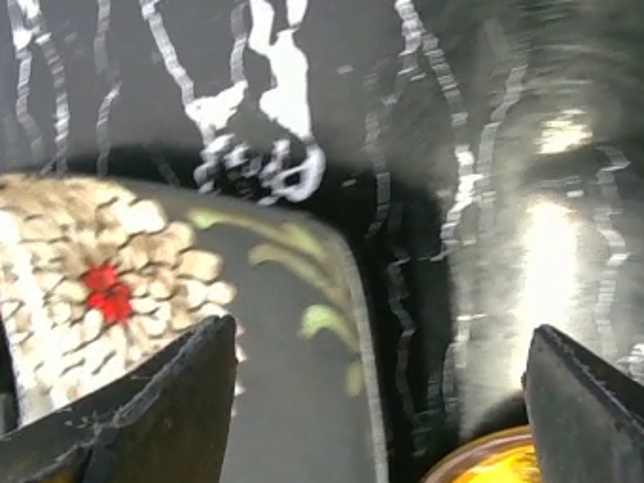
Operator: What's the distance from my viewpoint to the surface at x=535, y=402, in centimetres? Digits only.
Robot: 13.4
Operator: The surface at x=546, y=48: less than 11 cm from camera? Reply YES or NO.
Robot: NO
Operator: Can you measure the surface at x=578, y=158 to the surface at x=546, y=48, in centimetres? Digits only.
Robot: 2.8
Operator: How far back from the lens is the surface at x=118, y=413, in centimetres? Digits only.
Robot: 9.6
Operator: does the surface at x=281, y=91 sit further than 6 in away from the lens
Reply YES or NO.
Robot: YES
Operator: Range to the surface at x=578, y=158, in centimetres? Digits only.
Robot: 17.8
